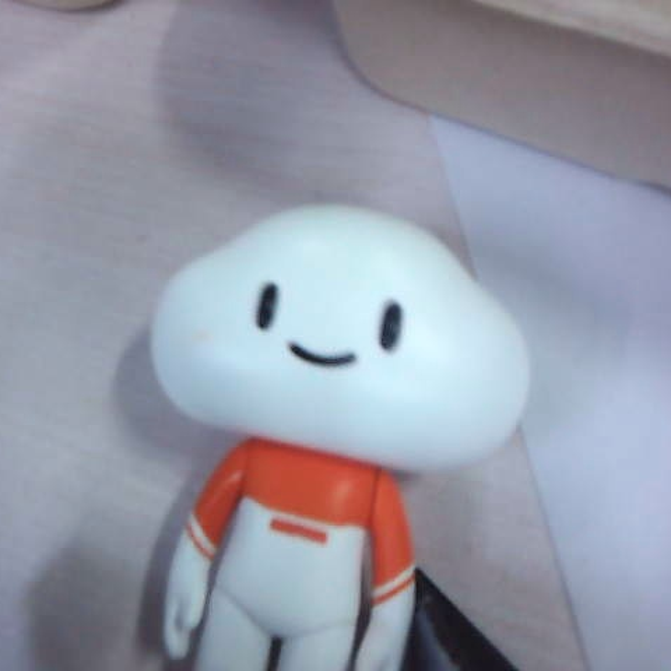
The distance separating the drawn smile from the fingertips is 4.2 centimetres.
